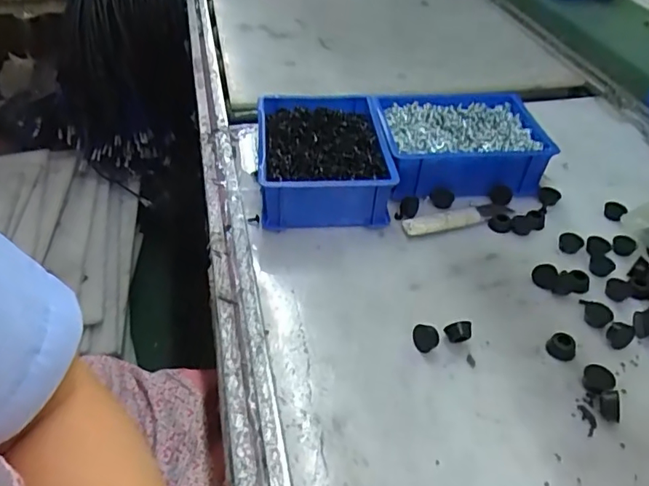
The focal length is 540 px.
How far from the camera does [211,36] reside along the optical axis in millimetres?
923

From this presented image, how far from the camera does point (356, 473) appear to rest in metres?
0.39

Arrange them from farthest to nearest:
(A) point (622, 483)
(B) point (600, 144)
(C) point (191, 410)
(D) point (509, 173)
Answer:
(B) point (600, 144)
(D) point (509, 173)
(C) point (191, 410)
(A) point (622, 483)

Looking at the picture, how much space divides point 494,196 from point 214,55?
0.52 m

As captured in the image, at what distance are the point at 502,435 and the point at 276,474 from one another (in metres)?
0.18

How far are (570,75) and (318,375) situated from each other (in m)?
0.73

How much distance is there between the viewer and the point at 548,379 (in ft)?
1.48

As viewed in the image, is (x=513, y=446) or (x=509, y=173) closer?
(x=513, y=446)

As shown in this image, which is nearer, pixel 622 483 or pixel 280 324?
pixel 622 483

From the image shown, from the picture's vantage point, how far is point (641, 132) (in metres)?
0.78

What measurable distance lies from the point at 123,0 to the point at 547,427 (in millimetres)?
1036

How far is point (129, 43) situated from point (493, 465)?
1.01 metres

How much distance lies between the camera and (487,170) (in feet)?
1.98

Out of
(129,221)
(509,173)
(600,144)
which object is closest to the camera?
(509,173)

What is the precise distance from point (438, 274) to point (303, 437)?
8.61 inches

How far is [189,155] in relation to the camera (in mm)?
1194

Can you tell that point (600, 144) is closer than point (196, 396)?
No

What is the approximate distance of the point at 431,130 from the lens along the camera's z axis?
0.64m

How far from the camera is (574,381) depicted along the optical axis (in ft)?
1.48

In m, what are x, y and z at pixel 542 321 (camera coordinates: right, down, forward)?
(0.204, 0.073, 0.502)

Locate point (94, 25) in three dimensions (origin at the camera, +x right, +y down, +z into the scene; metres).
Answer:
(-0.444, -0.420, 1.037)

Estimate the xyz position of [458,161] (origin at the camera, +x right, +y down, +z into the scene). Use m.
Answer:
(0.149, -0.091, 0.597)

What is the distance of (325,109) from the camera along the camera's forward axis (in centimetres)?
65.6
